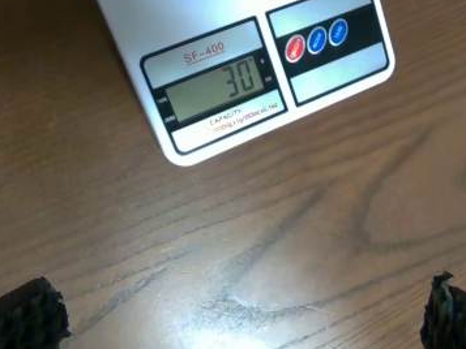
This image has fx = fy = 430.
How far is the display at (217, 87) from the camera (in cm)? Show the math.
Physical span: about 5.1 cm
Edges: (172, 104), (258, 72)
Apparent span = sqrt((258 - 172)^2 + (104 - 72)^2) = 92 px
Distance from the camera = focal length * physical span / apparent span = 430 * 5.1 / 92 = 23.8 cm
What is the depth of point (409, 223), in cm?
28.4
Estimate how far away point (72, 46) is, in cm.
22.5
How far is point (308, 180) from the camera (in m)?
0.264
